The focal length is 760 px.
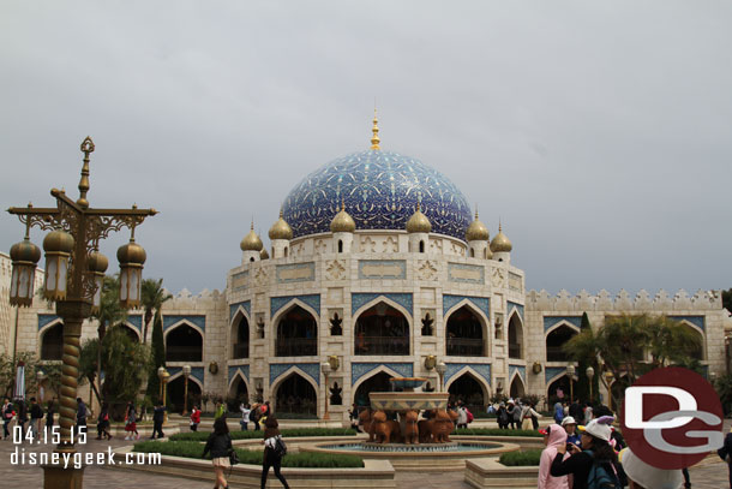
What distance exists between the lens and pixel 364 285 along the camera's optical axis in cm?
2925

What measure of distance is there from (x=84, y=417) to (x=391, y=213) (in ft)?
56.4

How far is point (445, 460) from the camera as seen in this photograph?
47.3 feet

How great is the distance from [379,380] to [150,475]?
18086 millimetres

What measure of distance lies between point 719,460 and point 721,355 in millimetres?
20800

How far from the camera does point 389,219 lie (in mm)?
32750

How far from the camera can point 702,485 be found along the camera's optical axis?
1162cm

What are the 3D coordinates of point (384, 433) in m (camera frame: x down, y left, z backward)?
(4.15, -0.41, -16.70)

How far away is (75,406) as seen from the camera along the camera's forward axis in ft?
27.7

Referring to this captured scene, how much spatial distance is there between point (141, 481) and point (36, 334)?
86.0ft

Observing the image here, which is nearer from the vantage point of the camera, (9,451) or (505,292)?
(9,451)

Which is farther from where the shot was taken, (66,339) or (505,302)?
(505,302)

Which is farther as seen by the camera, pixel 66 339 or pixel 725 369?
pixel 725 369

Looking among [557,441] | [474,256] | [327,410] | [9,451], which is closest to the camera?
[557,441]

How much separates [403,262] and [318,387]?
5.80 m

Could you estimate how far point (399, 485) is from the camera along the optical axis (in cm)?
1190

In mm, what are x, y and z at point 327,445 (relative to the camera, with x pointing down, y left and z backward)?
(4759, 926, -18016)

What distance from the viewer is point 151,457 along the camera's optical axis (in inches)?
535

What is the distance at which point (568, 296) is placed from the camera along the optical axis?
35094 millimetres

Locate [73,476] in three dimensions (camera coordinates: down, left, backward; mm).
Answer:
(2521, 3181, -8258)

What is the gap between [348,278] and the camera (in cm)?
2933

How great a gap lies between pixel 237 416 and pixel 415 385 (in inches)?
348

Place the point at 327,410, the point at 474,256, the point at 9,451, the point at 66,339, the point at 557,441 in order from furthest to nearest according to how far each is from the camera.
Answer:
the point at 474,256 > the point at 327,410 > the point at 9,451 > the point at 66,339 > the point at 557,441
